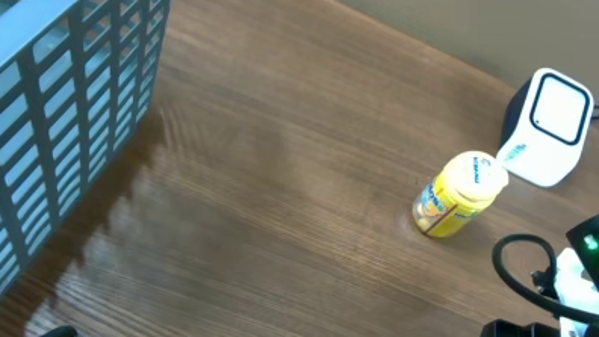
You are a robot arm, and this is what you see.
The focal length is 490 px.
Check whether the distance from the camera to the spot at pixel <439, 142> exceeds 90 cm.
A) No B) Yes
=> A
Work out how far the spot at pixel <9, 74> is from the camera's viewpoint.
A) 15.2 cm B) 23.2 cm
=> B
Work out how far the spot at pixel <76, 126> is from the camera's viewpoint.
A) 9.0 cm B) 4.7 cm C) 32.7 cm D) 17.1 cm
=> C
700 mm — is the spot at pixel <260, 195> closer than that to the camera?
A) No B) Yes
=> B
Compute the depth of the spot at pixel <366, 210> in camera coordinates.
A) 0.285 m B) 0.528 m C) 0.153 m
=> B
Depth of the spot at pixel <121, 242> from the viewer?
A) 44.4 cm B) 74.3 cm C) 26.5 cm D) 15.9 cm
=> A
